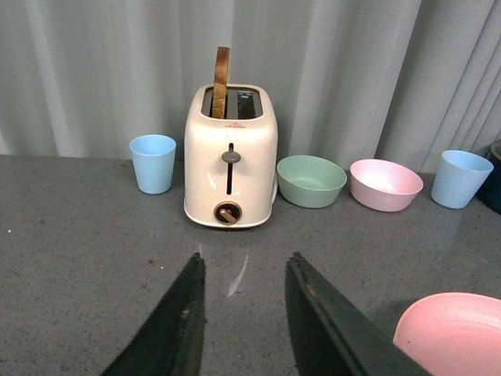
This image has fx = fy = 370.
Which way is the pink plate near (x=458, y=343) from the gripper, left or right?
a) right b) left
a)
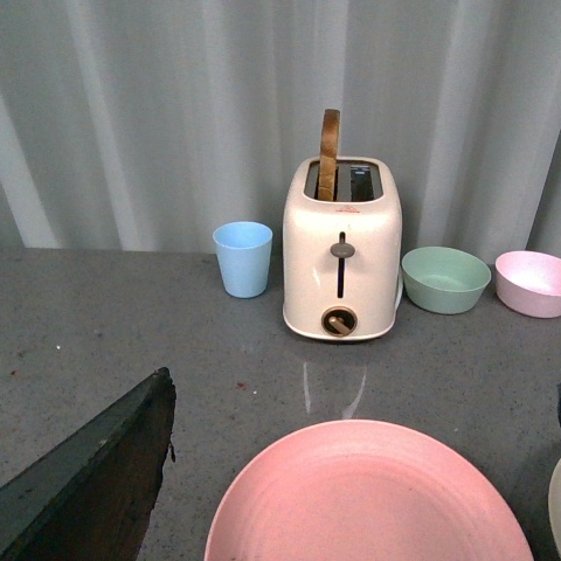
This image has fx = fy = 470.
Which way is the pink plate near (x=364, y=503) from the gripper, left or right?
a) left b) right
b)
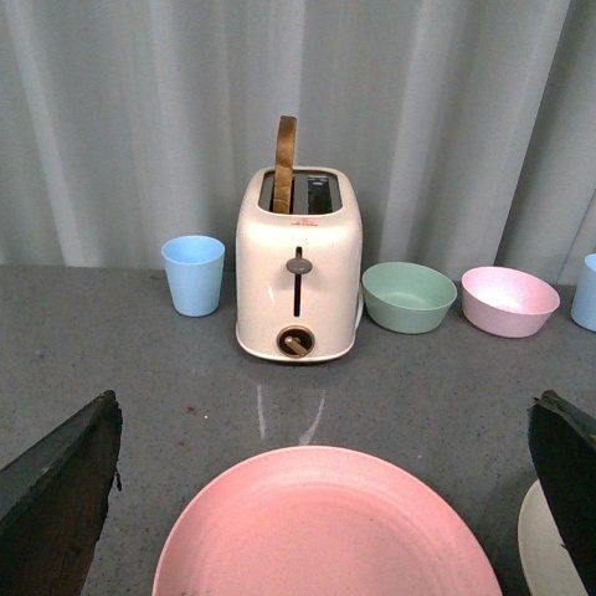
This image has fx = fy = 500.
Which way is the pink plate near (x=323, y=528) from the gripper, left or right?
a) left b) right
b)
